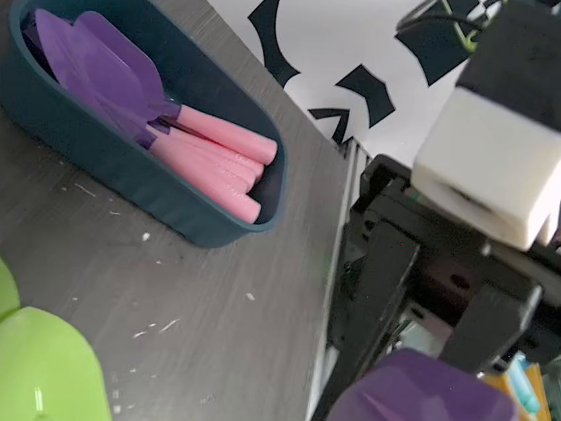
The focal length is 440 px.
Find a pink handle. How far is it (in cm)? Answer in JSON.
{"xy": [214, 128], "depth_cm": 43.3}
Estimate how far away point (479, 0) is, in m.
0.660
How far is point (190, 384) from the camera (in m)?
0.345
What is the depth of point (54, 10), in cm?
34.6
